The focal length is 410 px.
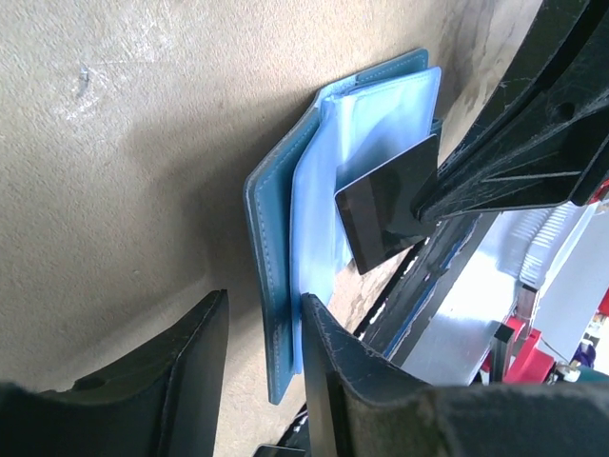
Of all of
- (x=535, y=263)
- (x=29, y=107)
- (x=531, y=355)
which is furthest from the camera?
(x=531, y=355)

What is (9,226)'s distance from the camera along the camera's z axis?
9.8 centimetres

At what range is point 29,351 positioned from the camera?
4.47 inches

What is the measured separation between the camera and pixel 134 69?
107 millimetres

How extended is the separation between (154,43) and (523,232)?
59.5 cm

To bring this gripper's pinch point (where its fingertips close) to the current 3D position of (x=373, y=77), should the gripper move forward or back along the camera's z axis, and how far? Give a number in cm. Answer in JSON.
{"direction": "forward", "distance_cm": 3.8}

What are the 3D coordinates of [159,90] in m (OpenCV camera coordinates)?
(-0.042, -0.039, 0.115)

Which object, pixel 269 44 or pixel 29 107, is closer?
pixel 29 107

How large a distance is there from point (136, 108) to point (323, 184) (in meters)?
0.076

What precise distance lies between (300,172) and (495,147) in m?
0.113

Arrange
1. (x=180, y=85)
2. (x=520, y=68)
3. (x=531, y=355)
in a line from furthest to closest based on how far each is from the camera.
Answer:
(x=531, y=355), (x=520, y=68), (x=180, y=85)

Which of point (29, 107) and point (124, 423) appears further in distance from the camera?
point (29, 107)

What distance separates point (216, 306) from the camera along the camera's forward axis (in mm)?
121

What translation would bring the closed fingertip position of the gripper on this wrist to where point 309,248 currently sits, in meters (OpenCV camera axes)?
(0.017, -0.018, 0.013)

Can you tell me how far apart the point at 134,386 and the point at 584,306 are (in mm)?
2776

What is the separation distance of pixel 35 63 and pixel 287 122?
3.48 inches

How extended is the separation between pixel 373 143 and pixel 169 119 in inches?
3.98

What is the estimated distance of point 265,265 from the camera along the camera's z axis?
13.3cm

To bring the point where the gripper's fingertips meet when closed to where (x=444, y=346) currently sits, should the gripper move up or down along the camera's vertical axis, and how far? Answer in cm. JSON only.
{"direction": "down", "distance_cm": 11.4}

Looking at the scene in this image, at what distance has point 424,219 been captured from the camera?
224 millimetres

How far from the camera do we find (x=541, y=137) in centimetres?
18.6

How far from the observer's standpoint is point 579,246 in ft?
8.035

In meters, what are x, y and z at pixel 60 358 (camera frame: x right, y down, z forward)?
(-0.076, 0.040, 0.122)

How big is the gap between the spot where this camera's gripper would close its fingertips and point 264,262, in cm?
2.1

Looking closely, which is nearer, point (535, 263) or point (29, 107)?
point (29, 107)

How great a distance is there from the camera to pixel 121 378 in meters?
0.071

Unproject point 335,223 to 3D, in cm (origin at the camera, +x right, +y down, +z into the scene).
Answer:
(1.4, -0.2, 19.2)
